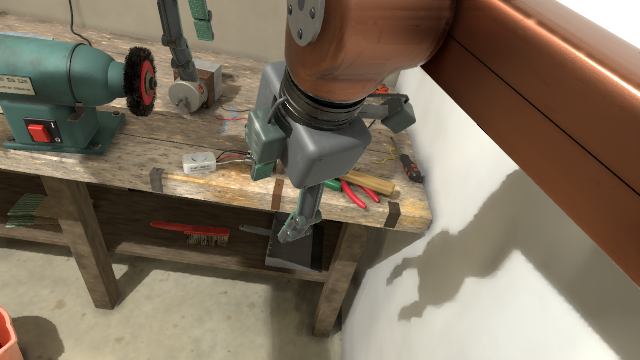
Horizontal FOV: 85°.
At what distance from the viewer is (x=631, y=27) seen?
34.6 cm

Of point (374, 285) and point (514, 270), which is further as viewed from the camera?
point (374, 285)

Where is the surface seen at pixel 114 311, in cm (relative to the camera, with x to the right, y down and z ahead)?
(-80.7, 51.7, 138.5)

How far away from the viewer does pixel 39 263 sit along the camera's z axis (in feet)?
4.87

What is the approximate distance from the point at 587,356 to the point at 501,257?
0.546 ft

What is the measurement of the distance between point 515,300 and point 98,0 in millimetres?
1363

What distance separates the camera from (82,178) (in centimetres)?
70.6

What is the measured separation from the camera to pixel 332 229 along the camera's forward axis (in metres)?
1.52

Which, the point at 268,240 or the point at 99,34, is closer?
the point at 99,34

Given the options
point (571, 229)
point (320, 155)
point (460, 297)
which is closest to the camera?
point (320, 155)

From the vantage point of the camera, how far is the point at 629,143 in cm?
13.4

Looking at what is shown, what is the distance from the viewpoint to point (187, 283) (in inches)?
60.27

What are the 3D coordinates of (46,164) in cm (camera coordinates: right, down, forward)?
(-53.2, -3.0, 68.6)

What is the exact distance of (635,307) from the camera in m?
0.30

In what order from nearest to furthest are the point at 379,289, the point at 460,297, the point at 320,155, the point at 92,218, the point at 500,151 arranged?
the point at 320,155 < the point at 500,151 < the point at 460,297 < the point at 379,289 < the point at 92,218

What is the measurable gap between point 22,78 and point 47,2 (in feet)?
2.57

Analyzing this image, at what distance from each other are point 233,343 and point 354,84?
54.58 inches

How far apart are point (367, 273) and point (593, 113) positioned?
112.6 centimetres

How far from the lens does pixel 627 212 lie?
138mm

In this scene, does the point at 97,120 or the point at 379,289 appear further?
the point at 379,289

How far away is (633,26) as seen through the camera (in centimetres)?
34.4

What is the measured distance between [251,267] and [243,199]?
65.2 centimetres

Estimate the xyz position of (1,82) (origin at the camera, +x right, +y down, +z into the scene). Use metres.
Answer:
(-0.517, -0.158, 0.573)
